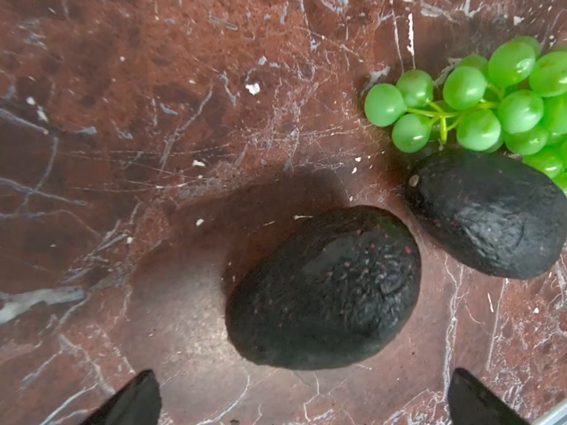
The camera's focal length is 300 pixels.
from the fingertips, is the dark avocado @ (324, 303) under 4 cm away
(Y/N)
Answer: Y
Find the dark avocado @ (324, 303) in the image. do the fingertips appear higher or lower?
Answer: lower
